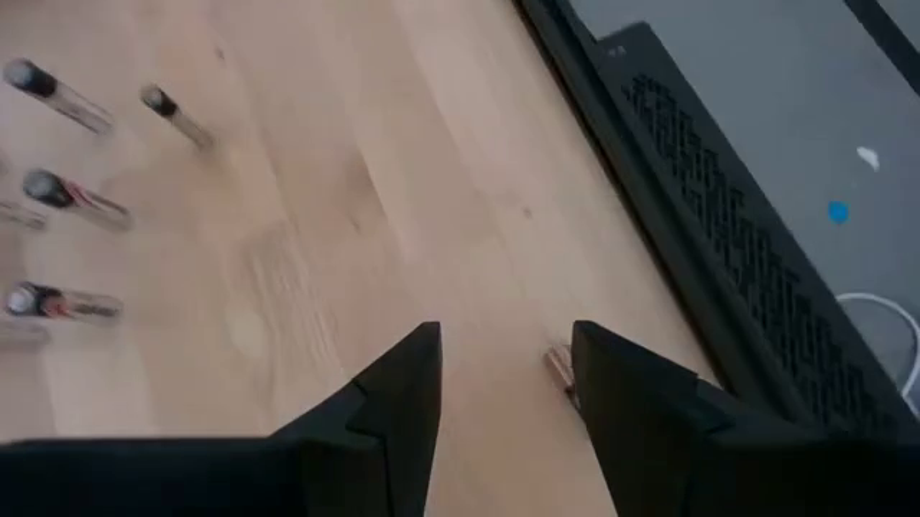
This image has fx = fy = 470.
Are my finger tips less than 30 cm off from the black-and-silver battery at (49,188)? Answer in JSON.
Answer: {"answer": true}
